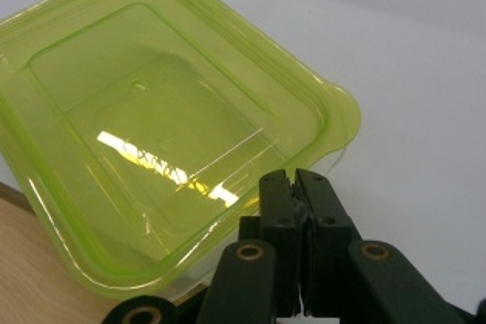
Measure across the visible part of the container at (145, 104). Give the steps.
Actual size ≈ 16.5 cm
Edge pixels: (34, 209), (238, 16)
Apparent size = √((238 − 34)² + (209 − 16)²) = 281 px
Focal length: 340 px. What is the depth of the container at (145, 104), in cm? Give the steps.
Distance = focal length × actual size ÷ apparent size = 340 × 16.5 ÷ 281 = 20.0 cm
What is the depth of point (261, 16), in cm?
22.9
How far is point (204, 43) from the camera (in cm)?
21.5
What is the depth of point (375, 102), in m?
0.201
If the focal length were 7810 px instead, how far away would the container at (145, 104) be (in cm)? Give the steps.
Distance = focal length × actual size ÷ apparent size = 7810 × 16.5 ÷ 281 = 458.6 cm
